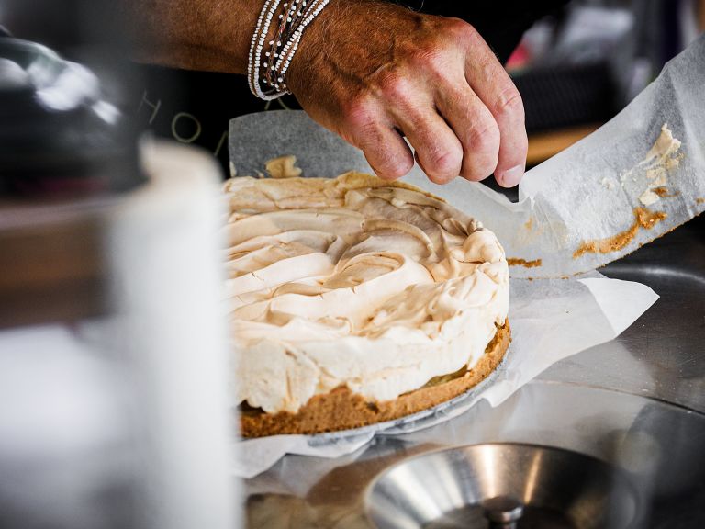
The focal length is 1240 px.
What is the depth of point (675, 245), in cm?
119.8
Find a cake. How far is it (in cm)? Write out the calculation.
Location: (357, 301)
Edges: (230, 301), (509, 298)
Size in pixels = sqrt((509 - 230)^2 + (301 - 298)^2) = 279 px
True size: about 21.0 cm
Depth = focal length * true size / size in pixels = 1240 * 21.0 / 279 = 93.3 cm
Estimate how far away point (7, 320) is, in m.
0.55
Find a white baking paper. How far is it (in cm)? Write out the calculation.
Location: (530, 353)
Edges: (236, 474), (647, 287)
Size in pixels = sqrt((647 - 236)^2 + (474 - 287)^2) = 452 px
True size: about 37.2 cm
Depth = focal length * true size / size in pixels = 1240 * 37.2 / 452 = 102.1 cm
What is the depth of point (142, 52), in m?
1.17
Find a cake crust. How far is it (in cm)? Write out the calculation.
Location: (371, 412)
Edges: (244, 436), (503, 357)
Size in pixels = sqrt((503 - 244)^2 + (436 - 357)^2) = 271 px
True size: about 19.1 cm
Depth = focal length * true size / size in pixels = 1240 * 19.1 / 271 = 87.4 cm
